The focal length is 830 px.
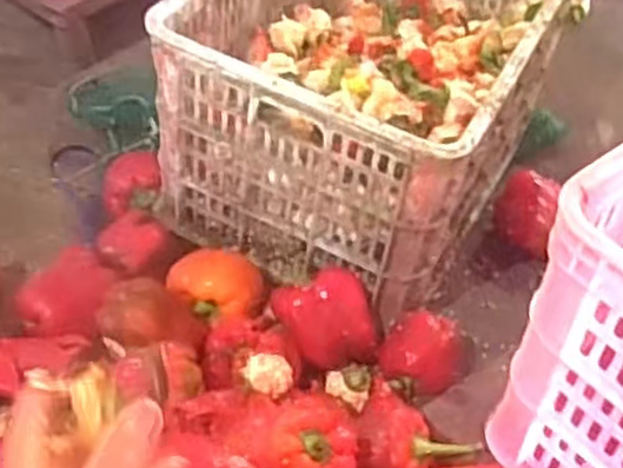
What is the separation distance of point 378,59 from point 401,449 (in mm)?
486

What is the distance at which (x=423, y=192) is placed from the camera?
0.798m

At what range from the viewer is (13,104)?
1.232 meters

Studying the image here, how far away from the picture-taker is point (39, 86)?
124.8 centimetres

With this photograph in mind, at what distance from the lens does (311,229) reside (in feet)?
2.944

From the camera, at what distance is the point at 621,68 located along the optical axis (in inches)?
52.29

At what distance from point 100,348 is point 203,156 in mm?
234

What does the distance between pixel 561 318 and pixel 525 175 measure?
0.448 metres

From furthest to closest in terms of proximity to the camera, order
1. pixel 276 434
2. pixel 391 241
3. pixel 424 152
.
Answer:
1. pixel 391 241
2. pixel 424 152
3. pixel 276 434

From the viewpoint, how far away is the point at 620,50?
1365 mm

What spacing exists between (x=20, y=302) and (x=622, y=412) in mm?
624

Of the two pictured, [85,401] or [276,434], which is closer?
[85,401]

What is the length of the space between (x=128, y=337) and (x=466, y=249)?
434 millimetres

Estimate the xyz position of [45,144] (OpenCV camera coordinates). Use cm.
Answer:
(-37.0, -12.3, 116.8)

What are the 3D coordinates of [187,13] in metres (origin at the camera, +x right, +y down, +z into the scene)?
(-0.128, -0.228, 0.879)

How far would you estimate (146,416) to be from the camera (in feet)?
1.056

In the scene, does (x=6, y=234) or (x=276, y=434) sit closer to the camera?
(x=276, y=434)

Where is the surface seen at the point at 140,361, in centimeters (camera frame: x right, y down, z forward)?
(-16.6, 12.4, 80.2)

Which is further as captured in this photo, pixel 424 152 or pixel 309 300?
pixel 309 300

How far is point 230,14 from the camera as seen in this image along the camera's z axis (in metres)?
0.972

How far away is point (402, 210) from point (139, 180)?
0.378 m

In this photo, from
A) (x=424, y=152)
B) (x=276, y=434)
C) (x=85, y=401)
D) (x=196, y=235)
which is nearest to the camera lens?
(x=85, y=401)

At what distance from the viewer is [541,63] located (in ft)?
3.629
